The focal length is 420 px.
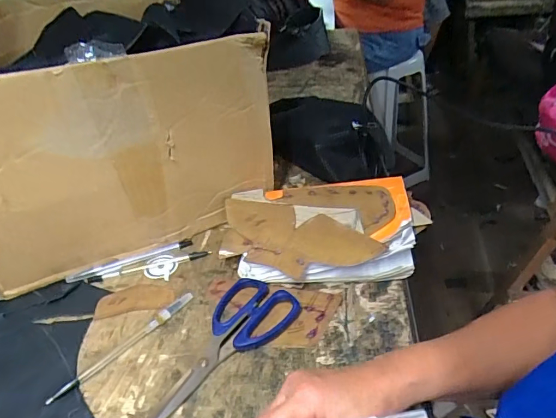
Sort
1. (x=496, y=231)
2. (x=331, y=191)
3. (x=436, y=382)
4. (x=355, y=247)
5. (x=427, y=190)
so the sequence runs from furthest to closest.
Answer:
(x=427, y=190), (x=496, y=231), (x=331, y=191), (x=355, y=247), (x=436, y=382)

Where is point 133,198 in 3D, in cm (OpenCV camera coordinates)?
(-15.8, -1.0, 47.7)

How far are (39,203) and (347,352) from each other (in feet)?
1.098

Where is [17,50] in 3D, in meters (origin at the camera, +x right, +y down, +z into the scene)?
(-0.371, -0.225, 0.642)

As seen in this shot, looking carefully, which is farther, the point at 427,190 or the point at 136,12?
the point at 427,190

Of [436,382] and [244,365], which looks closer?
[436,382]

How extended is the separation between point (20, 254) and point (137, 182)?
0.460 ft

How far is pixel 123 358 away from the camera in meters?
0.414

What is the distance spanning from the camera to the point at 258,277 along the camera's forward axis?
0.473m

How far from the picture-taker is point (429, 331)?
138.9 centimetres

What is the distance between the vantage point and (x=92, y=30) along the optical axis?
1.983 ft

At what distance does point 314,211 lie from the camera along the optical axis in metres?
0.491

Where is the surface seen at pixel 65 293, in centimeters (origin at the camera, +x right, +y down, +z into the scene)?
(-23.9, 9.6, 48.9)

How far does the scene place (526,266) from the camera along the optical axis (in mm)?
1086

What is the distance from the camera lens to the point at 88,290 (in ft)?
1.623

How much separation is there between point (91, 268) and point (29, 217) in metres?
0.101

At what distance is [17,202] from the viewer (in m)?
0.424

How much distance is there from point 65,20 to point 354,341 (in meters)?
0.558

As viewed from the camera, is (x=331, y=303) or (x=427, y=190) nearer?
(x=331, y=303)

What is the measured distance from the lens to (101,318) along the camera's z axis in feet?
1.510

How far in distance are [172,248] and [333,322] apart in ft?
0.751

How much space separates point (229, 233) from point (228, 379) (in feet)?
0.558

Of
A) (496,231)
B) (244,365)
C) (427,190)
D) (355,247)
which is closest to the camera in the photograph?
(244,365)
